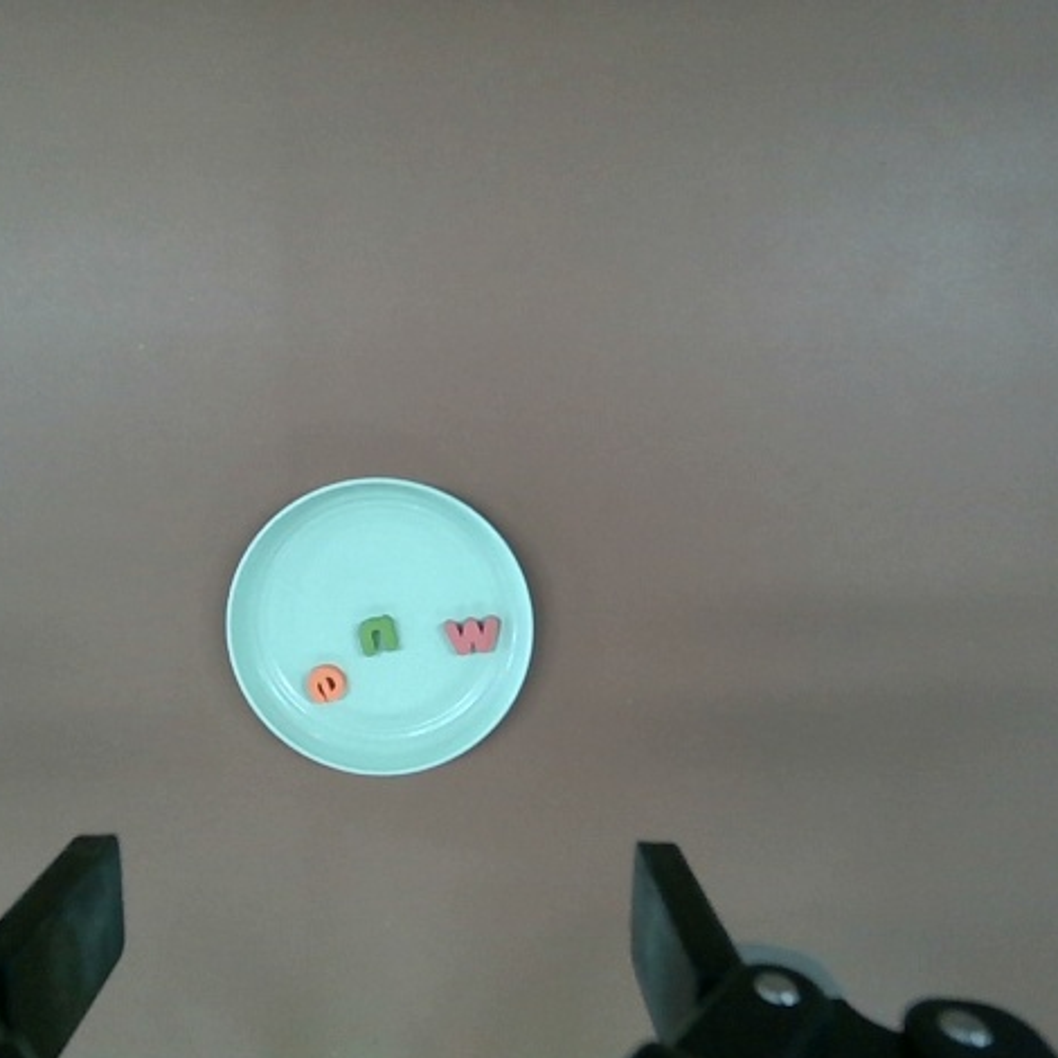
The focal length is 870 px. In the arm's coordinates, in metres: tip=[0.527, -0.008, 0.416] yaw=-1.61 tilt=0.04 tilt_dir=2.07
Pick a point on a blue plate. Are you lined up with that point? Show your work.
Blue plate: at (395, 563)
Where the gripper would land: (441, 549)
Gap right in the picture: about -0.031 m
Gap up in the picture: about -0.009 m
Picture right, in the arm's axes = (cos(yaw), sin(yaw)) = (cos(-1.61), sin(-1.61)) = (-0.039, -0.999)
Picture up, in the arm's axes = (-sin(yaw), cos(yaw)) = (0.999, -0.039)
Move = gap right * picture right + gap up * picture up = -0.031 * (-0.039, -0.999) + (-0.009) * (0.999, -0.039) = (-0.008, 0.031) m
New position = tip + move = (0.527, -0.008) + (-0.008, 0.031) = (0.519, 0.023) m
Distance to move = sqrt((-0.008)^2 + 0.031^2) = 0.032 m
Lined up (within 0.02 m)? 0.032 >= 0.02, so no
